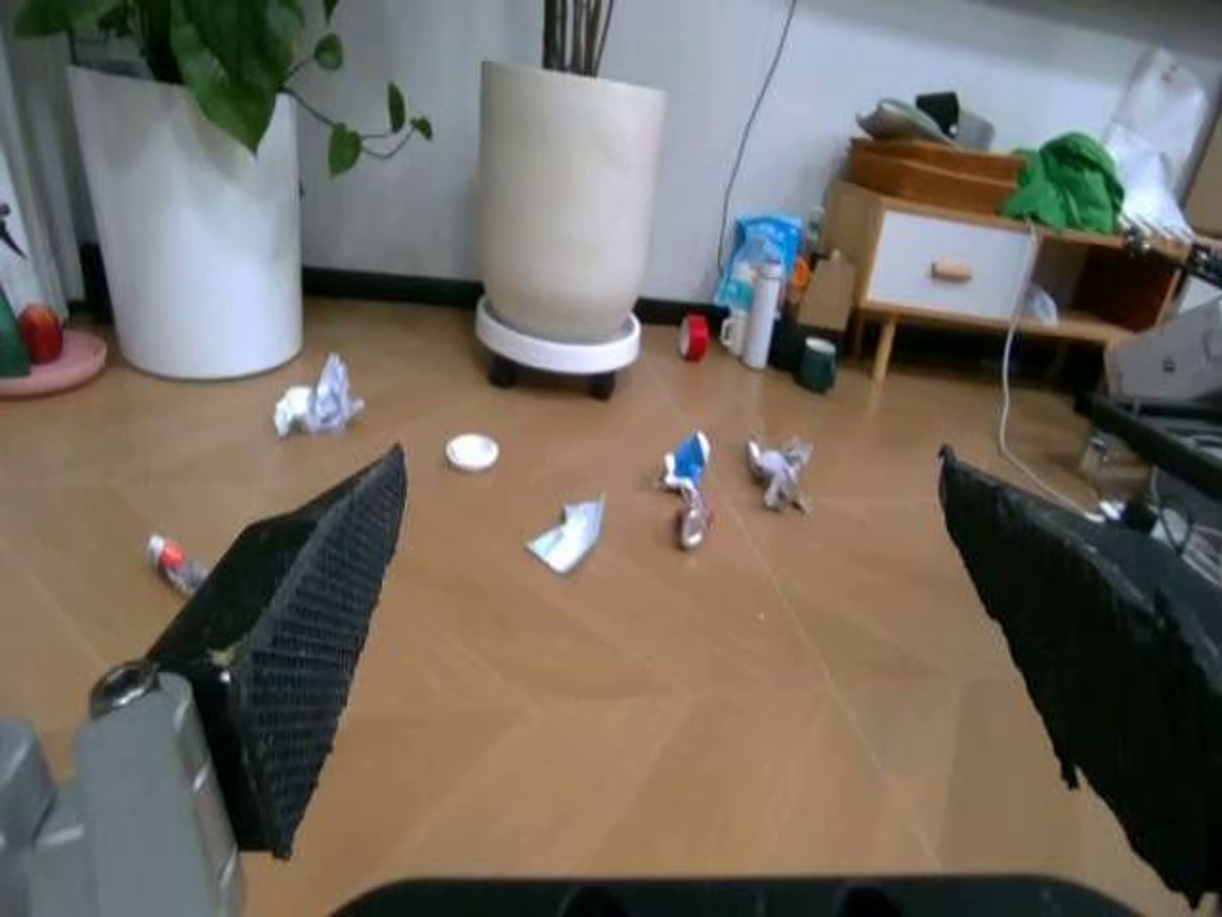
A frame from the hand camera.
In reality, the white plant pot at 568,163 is 372 mm wide.
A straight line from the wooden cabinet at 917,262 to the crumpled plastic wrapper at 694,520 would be 1081 mm long.
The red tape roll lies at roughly 1670 mm from the camera.
